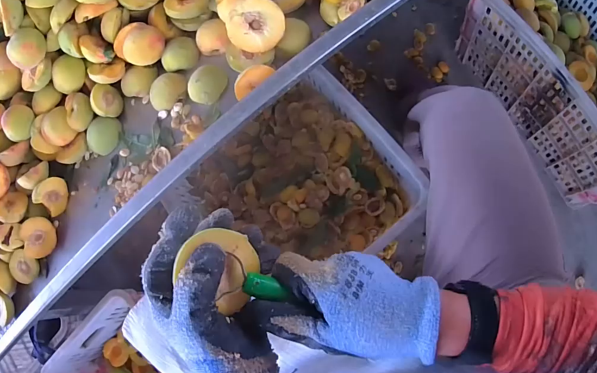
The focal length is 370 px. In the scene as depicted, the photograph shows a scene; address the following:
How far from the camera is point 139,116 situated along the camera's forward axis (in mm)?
497

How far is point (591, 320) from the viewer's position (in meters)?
0.185

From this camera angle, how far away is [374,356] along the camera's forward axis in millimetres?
226

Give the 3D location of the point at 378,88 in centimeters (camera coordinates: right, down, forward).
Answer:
(19.9, -24.3, 86.7)

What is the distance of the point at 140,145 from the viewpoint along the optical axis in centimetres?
48.3

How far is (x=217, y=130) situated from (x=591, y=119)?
25.28 inches

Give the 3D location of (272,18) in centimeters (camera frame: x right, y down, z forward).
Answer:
(-2.8, -20.4, 41.2)

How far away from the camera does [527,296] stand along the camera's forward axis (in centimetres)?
21.9

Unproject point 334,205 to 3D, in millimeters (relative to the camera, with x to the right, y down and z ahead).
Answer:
(61, 31, 616)

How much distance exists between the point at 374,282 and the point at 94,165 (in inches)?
18.07

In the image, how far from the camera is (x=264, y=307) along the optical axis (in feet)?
0.797

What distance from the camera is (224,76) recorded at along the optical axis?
471mm

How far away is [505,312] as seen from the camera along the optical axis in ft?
0.705

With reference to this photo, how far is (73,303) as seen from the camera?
23.57 inches
